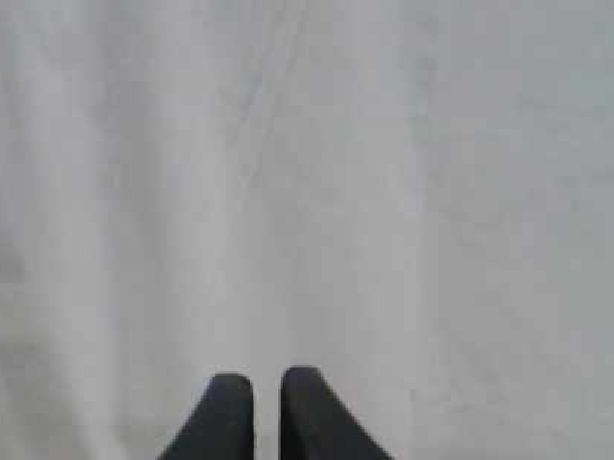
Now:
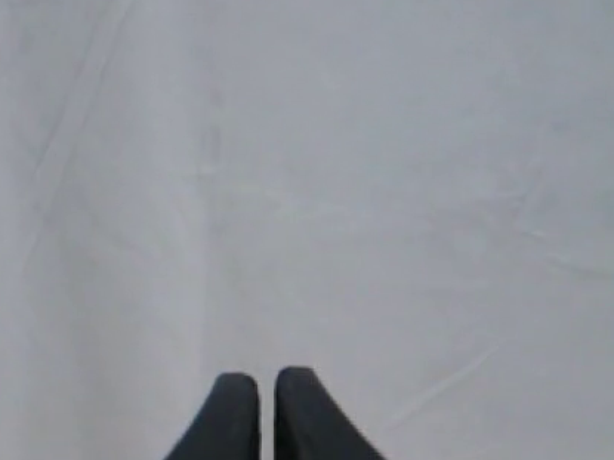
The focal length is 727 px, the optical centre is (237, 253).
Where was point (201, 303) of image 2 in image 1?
[421, 256]
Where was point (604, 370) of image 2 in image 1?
out of view
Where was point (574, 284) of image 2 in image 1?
out of view
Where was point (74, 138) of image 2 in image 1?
[277, 89]
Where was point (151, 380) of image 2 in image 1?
[370, 339]
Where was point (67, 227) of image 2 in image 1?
[274, 183]
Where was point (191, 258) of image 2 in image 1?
[407, 207]
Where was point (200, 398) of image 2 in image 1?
[424, 358]
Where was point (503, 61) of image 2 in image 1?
out of view
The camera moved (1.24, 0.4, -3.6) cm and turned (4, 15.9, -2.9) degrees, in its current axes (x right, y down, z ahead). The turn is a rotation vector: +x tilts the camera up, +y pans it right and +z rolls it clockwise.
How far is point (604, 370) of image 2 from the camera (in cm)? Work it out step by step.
Same point in image 1: out of view, so can't triangulate
Depth ~ 65.0 cm
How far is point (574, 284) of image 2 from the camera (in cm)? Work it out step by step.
Same point in image 1: out of view, so can't triangulate
Depth ~ 64.4 cm
